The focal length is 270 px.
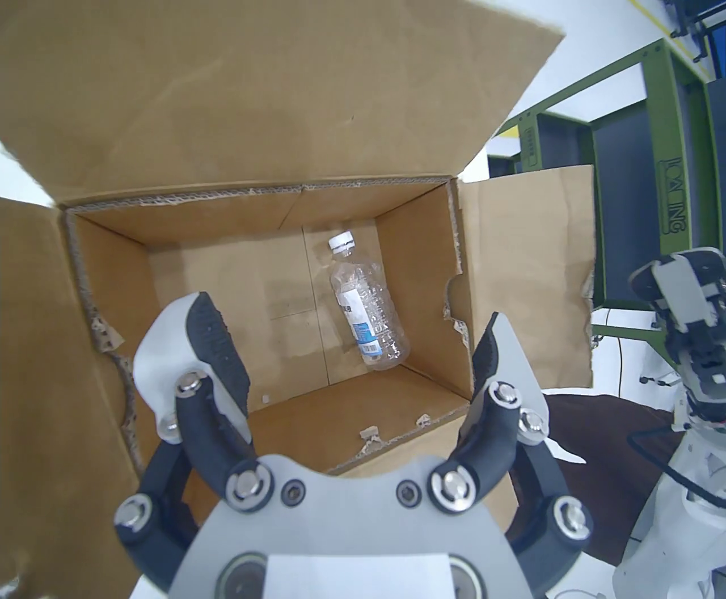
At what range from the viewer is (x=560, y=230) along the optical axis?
0.857 ft

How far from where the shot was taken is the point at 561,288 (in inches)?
10.61

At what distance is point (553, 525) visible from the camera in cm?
6.6

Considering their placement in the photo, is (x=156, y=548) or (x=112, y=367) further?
(x=112, y=367)

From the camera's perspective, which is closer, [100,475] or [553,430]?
[100,475]

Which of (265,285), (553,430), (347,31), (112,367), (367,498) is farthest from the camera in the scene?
(553,430)

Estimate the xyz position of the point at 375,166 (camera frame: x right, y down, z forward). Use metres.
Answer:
(0.017, -0.108, 0.213)

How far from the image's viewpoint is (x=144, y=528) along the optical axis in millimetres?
67

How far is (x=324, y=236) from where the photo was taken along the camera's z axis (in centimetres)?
37.5

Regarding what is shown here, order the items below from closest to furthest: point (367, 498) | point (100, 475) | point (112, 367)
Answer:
point (367, 498), point (100, 475), point (112, 367)

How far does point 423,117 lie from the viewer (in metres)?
0.180

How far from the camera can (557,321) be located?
0.900ft

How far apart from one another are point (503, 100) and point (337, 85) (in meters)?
0.129

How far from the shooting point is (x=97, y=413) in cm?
15.2

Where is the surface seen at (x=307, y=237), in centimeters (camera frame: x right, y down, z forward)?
(-6.1, -8.6, 36.5)

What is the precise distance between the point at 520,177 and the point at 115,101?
0.309m

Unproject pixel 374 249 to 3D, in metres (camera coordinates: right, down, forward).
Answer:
(0.032, -0.078, 0.405)

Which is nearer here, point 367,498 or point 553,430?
point 367,498

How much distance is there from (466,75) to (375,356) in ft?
0.957

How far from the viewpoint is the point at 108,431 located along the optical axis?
15.8 cm

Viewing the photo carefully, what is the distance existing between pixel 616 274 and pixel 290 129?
1.251 m

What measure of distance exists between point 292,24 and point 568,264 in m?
0.300

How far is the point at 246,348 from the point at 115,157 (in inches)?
9.72
